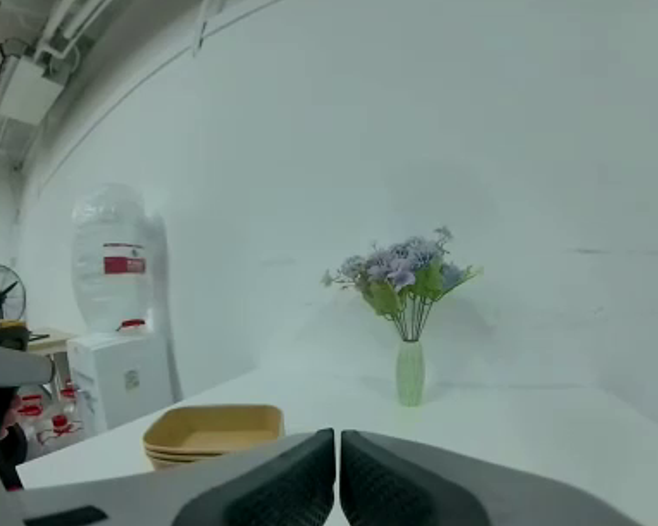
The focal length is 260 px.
Seen from the camera, the spot at column 162, row 273 lies at a depth of 90.7 centimeters.
The distance of the spot at column 240, row 121 from the spot at column 219, row 383 is about 88.1 centimeters.
Of the spot at column 240, row 121 and the spot at column 381, row 87, the shallower in depth is the spot at column 381, row 87.
The camera's distance to the spot at column 529, row 433 comes out to 28.7 centimeters.
The spot at column 214, row 100 is at a depth of 89.4 centimeters.
Of the pair the spot at column 219, row 383 and the spot at column 512, row 447, the one farther out is the spot at column 219, row 383.
